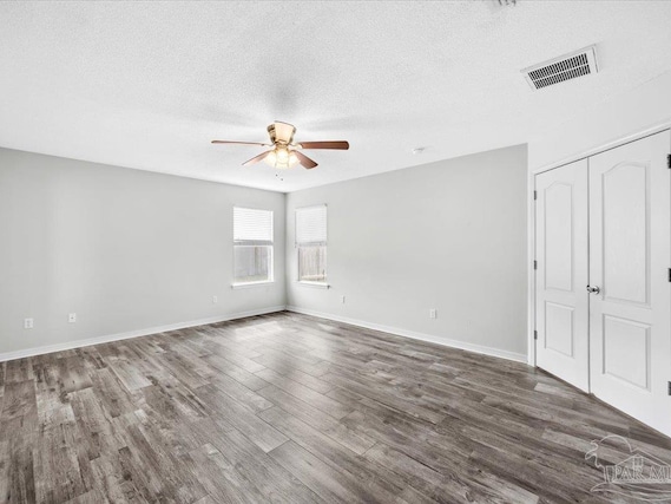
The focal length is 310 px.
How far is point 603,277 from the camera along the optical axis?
283 centimetres

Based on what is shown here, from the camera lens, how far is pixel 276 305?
6.54 meters

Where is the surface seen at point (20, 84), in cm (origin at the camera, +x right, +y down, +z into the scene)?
(-235, -125, 217)

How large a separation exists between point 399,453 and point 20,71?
366 cm

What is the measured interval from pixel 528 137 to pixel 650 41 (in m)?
1.59

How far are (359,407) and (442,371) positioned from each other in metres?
1.27

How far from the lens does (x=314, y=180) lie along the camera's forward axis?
547cm

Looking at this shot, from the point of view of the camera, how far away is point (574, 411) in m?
2.65

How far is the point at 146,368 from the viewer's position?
11.0 ft

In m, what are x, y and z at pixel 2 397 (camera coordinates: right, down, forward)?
(-3.05, 1.33, 2.65)

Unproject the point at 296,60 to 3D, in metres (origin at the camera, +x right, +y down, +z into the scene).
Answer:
(-0.26, -1.24, 1.98)

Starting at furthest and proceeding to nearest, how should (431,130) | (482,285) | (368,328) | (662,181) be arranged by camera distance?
(368,328) → (482,285) → (431,130) → (662,181)

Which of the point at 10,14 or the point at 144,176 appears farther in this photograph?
the point at 144,176

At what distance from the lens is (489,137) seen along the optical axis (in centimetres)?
350

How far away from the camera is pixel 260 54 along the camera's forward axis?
6.28 ft

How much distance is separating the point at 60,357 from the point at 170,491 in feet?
10.6

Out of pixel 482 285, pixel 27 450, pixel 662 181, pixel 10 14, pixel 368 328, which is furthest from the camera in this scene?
pixel 368 328

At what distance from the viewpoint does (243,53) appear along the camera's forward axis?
190cm

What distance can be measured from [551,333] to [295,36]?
12.0 feet

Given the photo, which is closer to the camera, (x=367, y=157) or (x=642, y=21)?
(x=642, y=21)

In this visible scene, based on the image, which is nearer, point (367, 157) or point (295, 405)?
point (295, 405)

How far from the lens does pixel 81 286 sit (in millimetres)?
4077

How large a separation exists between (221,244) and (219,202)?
0.78m
